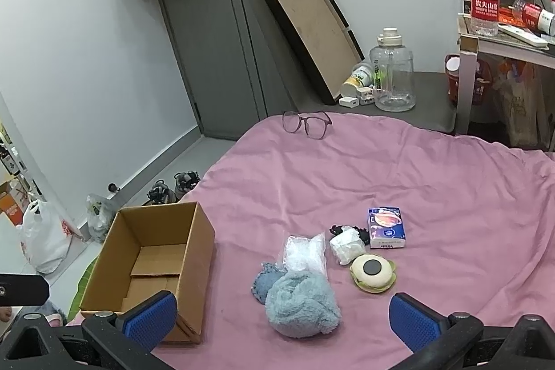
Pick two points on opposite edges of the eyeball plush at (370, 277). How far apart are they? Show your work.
Actual size ~ 5.0 cm
Opposite edges: (366, 291), (378, 256)
Size in the image = sqrt((378 - 366)**2 + (291 - 256)**2) = 37 px
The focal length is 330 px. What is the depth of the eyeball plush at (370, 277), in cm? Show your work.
Distance from the camera = focal length * actual size / size in the image = 330 * 5.0 / 37 = 44.6 cm
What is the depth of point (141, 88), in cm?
147.5
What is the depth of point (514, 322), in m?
0.34
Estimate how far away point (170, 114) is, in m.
1.69
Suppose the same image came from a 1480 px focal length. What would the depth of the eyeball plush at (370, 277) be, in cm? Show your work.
Distance from the camera = focal length * actual size / size in the image = 1480 * 5.0 / 37 = 200.0 cm
